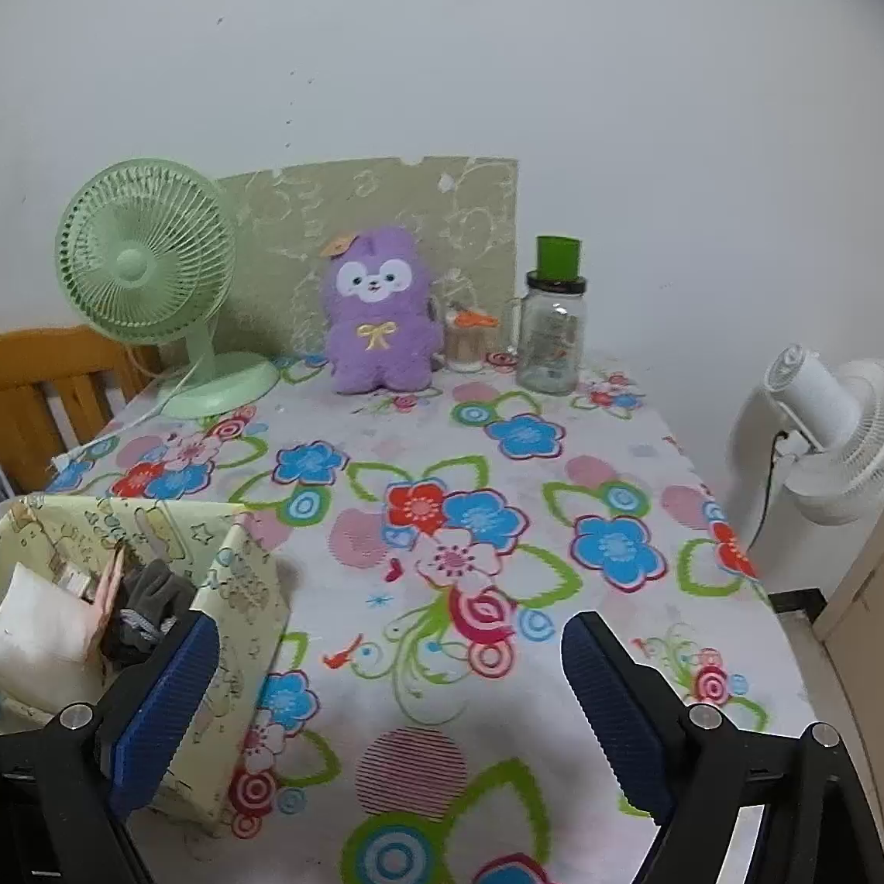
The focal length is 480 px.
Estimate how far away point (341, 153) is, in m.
0.52
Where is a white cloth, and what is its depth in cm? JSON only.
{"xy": [37, 639], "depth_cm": 19.9}
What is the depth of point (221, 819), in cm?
19.8
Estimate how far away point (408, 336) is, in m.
0.54
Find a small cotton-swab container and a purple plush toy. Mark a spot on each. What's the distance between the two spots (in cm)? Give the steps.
Small cotton-swab container: at (465, 340), depth ≈ 58.3 cm
Purple plush toy: at (382, 309), depth ≈ 53.6 cm
Difference across the image ≈ 10.7 cm
Depth difference = 58.3 − 53.6 = 4.7 cm
Straight-line distance = √(difference across the image² + depth difference²) = √(10.7² + 4.7²) = 11.7 cm
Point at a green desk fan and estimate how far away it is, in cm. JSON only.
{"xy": [146, 266], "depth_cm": 40.4}
